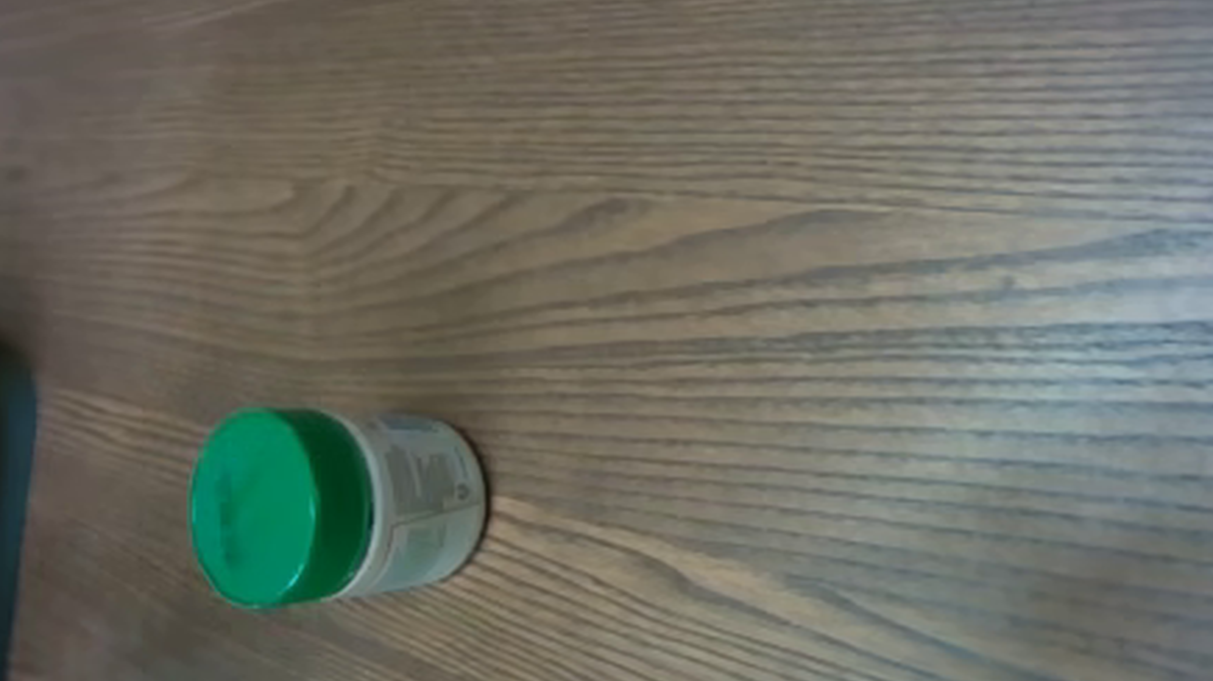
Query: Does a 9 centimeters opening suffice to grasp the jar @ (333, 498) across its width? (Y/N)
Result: Y
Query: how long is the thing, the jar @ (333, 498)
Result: Approx. 10.0 centimeters
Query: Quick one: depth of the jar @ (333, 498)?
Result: Approx. 28.5 centimeters
